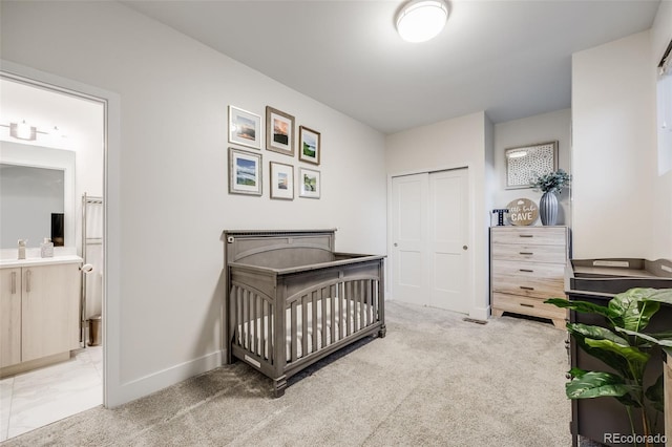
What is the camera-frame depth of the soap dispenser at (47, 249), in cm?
249.8
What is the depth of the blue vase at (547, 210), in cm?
325.0
